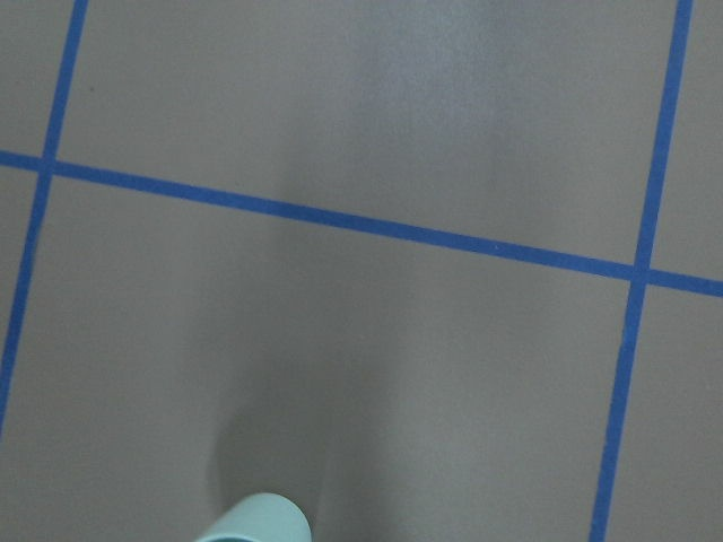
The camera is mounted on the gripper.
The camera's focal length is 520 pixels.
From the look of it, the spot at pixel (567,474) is 33.2 centimeters from the camera.
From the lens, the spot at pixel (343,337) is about 34.2 centimeters away.
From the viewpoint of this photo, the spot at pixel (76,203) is 35.5 centimeters away.
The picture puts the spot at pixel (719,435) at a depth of 32.8 centimeters.
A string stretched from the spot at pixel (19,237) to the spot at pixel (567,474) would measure 39.7 centimeters.
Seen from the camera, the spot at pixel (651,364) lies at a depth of 33.1 centimeters.
